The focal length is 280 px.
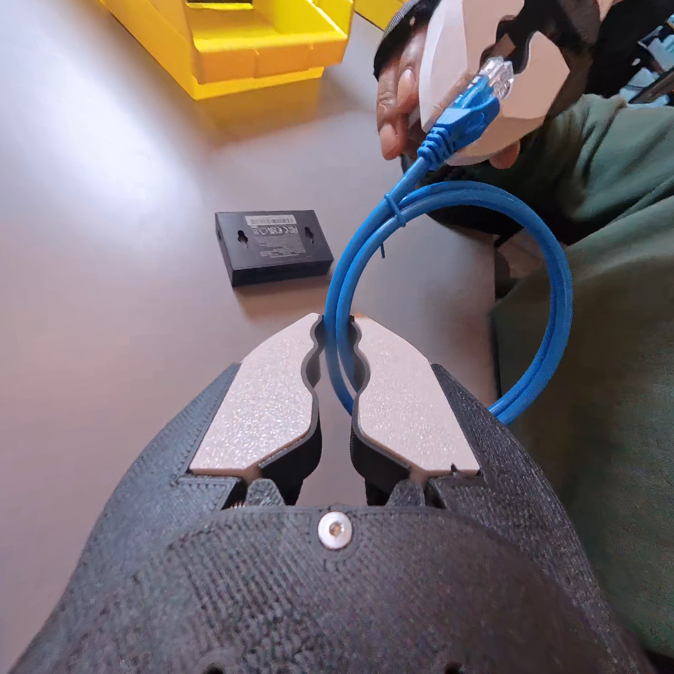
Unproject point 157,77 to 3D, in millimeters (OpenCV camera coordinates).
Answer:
(-174, -251, 274)

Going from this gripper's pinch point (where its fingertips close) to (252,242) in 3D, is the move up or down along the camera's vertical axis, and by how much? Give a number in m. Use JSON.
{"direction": "up", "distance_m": 0.063}

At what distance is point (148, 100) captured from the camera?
0.851 ft

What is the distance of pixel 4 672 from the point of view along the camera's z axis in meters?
0.119

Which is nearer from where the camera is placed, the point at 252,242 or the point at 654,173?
the point at 252,242

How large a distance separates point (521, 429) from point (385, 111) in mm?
256

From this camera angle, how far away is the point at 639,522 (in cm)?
17.3

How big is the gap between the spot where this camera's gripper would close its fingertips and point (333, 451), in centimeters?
10.8

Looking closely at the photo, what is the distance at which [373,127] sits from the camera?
1.230 ft

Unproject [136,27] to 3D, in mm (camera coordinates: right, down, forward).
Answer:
(-190, -292, 267)

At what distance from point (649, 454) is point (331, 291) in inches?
9.04

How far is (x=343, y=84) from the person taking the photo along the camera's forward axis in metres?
0.388

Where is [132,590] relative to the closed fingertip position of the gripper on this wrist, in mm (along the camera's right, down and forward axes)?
(-31, 47, -102)

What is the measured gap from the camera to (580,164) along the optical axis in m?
0.316

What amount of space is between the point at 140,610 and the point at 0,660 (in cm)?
16.9

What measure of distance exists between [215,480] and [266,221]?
0.683ft

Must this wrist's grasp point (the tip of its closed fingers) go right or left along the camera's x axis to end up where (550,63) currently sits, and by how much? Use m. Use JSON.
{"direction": "right", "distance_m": 0.101}

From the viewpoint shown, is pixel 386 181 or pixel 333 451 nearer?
pixel 333 451

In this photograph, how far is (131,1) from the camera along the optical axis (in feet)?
0.813

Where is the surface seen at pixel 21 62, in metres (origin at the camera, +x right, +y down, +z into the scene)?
(-0.254, -0.221, 0.227)

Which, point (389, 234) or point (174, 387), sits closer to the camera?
point (389, 234)

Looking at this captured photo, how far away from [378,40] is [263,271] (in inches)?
21.21

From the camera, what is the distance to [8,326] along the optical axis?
0.532ft

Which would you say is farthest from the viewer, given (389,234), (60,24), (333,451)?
(60,24)

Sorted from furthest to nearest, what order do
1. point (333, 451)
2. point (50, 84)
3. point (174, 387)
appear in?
point (50, 84) > point (333, 451) > point (174, 387)

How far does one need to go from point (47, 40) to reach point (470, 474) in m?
0.440

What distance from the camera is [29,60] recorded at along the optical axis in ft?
0.758
